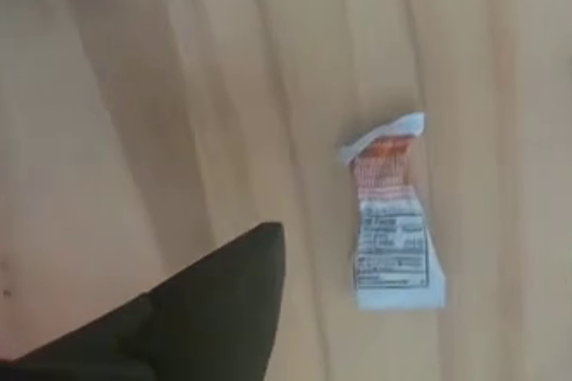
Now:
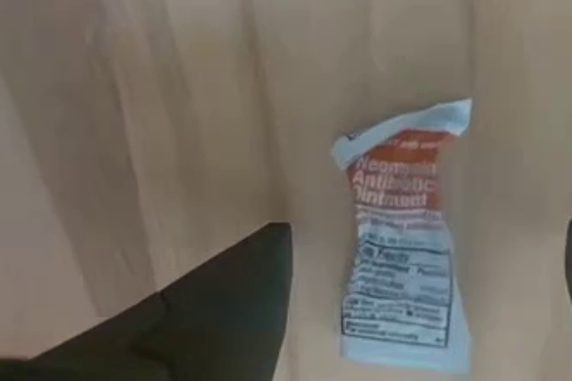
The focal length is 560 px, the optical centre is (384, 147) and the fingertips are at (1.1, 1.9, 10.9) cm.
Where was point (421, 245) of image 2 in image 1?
[403, 211]
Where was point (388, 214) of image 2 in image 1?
[379, 192]
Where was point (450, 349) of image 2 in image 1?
[431, 287]
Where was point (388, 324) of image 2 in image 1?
[386, 275]
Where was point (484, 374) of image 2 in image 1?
[458, 303]
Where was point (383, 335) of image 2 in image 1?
[383, 283]
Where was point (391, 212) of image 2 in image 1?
[381, 190]
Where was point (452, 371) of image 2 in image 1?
[435, 305]
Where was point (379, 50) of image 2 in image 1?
[362, 85]
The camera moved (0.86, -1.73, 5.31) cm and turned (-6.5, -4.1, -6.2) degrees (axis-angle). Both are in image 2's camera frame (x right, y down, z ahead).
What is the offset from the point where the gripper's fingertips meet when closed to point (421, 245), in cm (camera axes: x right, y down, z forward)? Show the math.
In image 1: (403, 211)
Lens distortion: small
With the camera's turn undone = (403, 211) rotated by (6.5, 4.1, 6.2) degrees = (439, 151)
Disparity in y = 151 - 245 = -94 px
Pixels from centre = 151 - 147 = 4 px
Depth = (focal length * move down - pixels from centre * move ahead) / disparity = (560 * (-1.73) - 4 * 5.31) / (-94) = (-968.8 - 21.24) / (-94) = -990.04 / (-94) = 10.5 cm
Right of the camera = (x - centre x) * depth / focal length = (421 - 384) * 10.5 / 560 = 0.7 cm
Down from the camera = (y - centre y) * depth / focal length = (245 - 147) * 10.5 / 560 = 1.8 cm
From the fingertips = (right, down, depth) - fingertips = (0.7, 1.8, 10.5) - (1.1, 1.9, 10.9) = (-0.4, -0.1, -0.4) cm
Between the fingers? yes
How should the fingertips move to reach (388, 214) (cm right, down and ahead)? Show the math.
In image 1: (379, 192)
Lens distortion: small
With the camera's turn undone = (379, 192) rotated by (6.5, 4.1, 6.2) degrees = (418, 130)
Disparity in y = 130 - 214 = -84 px
Pixels from centre = 130 - 147 = -17 px
Depth = (focal length * move down - pixels from centre * move ahead) / disparity = (560 * (-1.73) - (-17) * 5.31) / (-84) = (-968.8 - (-90.27)) / (-84) = -878.53 / (-84) = 10.5 cm
Right of the camera = (x - centre x) * depth / focal length = (388 - 384) * 10.5 / 560 = 0.1 cm
Down from the camera = (y - centre y) * depth / focal length = (214 - 147) * 10.5 / 560 = 1.3 cm
From the fingertips = (right, down, depth) - fingertips = (0.1, 1.3, 10.5) - (1.1, 1.9, 10.9) = (-1.0, -0.6, -0.4) cm
Between the fingers? yes
